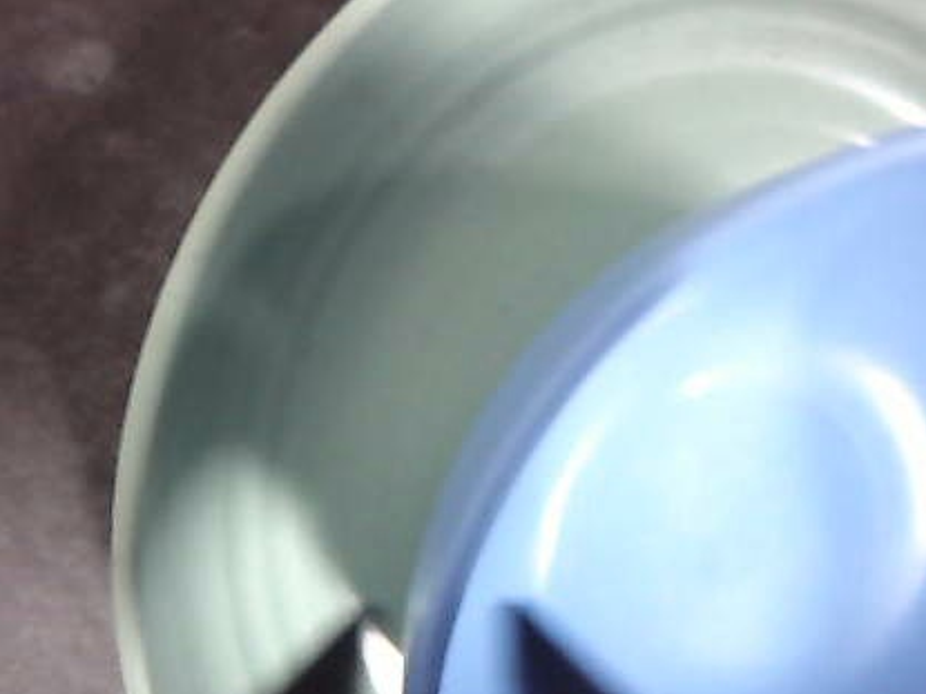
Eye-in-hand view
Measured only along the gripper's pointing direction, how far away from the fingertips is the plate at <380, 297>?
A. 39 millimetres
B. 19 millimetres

A

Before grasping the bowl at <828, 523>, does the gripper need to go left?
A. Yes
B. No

B

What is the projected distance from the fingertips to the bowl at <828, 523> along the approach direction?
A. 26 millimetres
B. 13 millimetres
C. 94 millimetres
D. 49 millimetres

D

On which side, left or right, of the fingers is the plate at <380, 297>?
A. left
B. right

A

